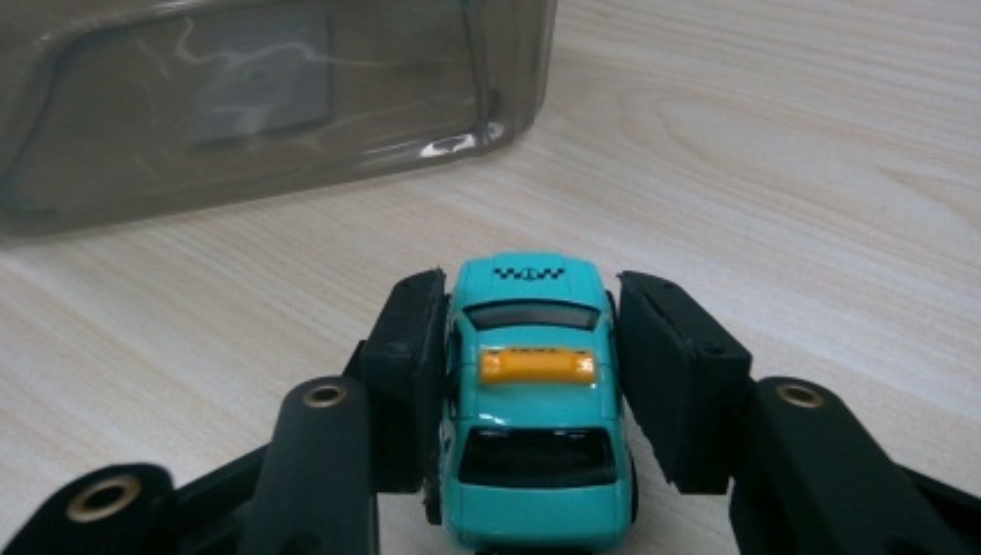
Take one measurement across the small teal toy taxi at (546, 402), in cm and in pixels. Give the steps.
Actual size ≈ 2.8 cm
Opposite edges: (445, 402), (621, 402)
Size in the image = 621 - 445 = 176 px
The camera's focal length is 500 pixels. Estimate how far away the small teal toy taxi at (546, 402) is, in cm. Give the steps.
Depth = focal length * actual size / size in the image = 500 * 2.8 / 176 = 8.0 cm
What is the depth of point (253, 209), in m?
0.160
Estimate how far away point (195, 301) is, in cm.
14.3
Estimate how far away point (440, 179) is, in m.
0.161
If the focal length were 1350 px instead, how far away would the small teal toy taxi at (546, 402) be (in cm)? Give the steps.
Depth = focal length * actual size / size in the image = 1350 * 2.8 / 176 = 21.5 cm
